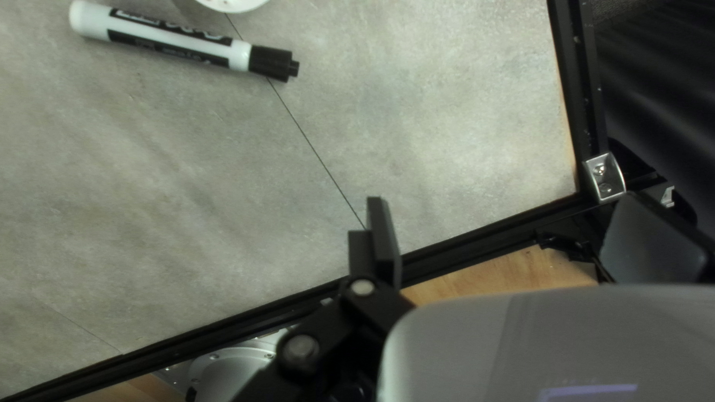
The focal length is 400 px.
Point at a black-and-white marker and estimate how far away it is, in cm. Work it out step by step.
Location: (179, 41)
Opposite edges: (179, 57), (186, 28)
Apparent size = sqrt((186 - 179)^2 + (57 - 28)^2) = 30 px
Real size ≈ 1.5 cm
Depth = focal length * real size / apparent size = 400 * 1.5 / 30 = 20.0 cm
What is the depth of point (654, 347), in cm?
7.0
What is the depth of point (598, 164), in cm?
28.6
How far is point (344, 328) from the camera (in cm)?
10.1
